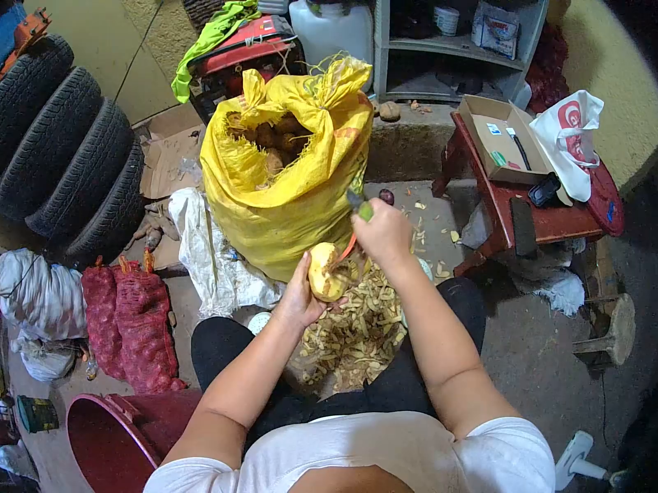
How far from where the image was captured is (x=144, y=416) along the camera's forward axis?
34.4 cm

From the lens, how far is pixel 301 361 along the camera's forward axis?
31.98 inches

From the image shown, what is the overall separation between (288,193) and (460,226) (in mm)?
777

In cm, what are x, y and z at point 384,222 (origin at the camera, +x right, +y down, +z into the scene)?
(7.6, -3.3, 34.5)

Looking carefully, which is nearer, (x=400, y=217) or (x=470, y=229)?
(x=400, y=217)

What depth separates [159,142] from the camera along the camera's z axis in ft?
3.40

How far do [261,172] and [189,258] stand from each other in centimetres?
33.9

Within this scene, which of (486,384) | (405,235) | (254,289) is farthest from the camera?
(254,289)

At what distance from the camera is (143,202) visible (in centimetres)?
90.0

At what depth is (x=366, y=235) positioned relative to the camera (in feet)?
1.14

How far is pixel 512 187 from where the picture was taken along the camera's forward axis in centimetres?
52.8

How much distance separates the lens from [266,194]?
1.719ft

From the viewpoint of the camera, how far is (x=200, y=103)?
0.59 m

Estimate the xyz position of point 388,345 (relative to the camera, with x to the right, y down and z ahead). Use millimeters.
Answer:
(207, 335, 801)

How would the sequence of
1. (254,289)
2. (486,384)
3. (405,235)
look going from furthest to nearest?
(254,289) → (405,235) → (486,384)

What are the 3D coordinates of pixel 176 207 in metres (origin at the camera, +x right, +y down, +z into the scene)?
(-0.484, -0.128, 0.697)

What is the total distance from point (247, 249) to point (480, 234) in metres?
0.81

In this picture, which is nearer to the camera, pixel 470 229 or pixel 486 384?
pixel 486 384

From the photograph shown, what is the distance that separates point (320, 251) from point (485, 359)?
2.713ft

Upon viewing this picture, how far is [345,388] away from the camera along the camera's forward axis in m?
0.76

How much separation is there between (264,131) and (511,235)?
0.71 meters

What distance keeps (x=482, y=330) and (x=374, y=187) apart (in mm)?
723
